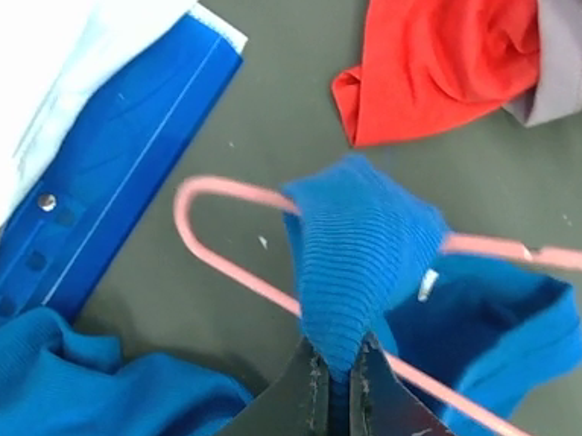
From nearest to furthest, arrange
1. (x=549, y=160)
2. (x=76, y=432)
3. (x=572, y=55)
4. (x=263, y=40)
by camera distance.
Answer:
(x=76, y=432) < (x=572, y=55) < (x=263, y=40) < (x=549, y=160)

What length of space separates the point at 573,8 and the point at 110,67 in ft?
0.693

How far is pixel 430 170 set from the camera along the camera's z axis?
33.0 centimetres

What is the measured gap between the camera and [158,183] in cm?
29.9

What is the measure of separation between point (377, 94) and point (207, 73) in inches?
3.45

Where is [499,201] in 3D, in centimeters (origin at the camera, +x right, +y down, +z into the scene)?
(12.0, -1.0, 33.7)

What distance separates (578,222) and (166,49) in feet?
0.826

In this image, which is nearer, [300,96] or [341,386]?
[341,386]

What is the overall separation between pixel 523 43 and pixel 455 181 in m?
0.080

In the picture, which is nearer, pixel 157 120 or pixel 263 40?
pixel 157 120

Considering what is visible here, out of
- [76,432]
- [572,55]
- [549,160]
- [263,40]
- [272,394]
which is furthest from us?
[549,160]

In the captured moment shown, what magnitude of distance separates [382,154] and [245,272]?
0.098 metres

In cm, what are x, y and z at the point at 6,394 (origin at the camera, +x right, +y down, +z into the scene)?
(-12.0, 7.5, 25.4)

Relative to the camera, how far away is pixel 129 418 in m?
0.271

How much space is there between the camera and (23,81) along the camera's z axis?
25.0cm

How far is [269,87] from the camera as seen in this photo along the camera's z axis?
316mm

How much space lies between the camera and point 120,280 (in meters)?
0.294

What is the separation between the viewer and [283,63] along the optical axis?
319 mm

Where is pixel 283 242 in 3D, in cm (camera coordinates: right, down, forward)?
(-0.4, 1.3, 31.1)

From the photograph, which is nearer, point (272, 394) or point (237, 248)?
point (272, 394)

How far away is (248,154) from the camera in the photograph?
31.1cm

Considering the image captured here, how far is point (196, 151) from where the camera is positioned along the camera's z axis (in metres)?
0.307

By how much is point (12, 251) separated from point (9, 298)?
0.021m
